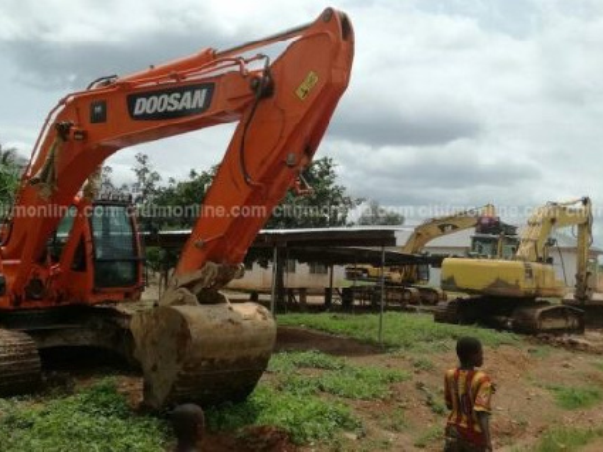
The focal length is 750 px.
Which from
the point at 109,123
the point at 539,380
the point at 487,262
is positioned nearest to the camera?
the point at 109,123

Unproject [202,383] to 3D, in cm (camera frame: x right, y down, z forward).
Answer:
(-91, 144, 684)

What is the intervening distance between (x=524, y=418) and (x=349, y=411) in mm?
3175

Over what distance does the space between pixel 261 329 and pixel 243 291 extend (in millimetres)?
23990

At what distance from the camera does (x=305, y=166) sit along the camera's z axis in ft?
23.1

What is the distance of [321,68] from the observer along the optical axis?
6.81 m

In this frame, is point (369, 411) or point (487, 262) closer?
point (369, 411)

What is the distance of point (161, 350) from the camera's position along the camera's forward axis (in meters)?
6.82

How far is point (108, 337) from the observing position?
10355 mm

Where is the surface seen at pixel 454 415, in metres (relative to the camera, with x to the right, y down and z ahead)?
(1.11, 1.37, 5.46)

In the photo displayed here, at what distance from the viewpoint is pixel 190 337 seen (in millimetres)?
6478

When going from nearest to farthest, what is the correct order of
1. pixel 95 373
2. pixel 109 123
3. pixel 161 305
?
pixel 161 305, pixel 109 123, pixel 95 373

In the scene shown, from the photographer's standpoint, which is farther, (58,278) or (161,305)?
(58,278)

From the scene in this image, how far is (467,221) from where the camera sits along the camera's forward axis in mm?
24848

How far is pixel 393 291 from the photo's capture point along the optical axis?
29.3 metres

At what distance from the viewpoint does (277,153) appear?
6.88 meters

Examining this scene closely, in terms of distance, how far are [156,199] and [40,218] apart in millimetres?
31120

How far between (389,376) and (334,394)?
1.62m

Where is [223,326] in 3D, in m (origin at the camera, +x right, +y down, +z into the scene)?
(-0.70, 0.90, 6.71)

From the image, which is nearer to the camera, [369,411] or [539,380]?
[369,411]

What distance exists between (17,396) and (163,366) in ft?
9.26

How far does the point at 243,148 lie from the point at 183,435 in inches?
144

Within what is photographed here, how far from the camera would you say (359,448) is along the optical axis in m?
7.60
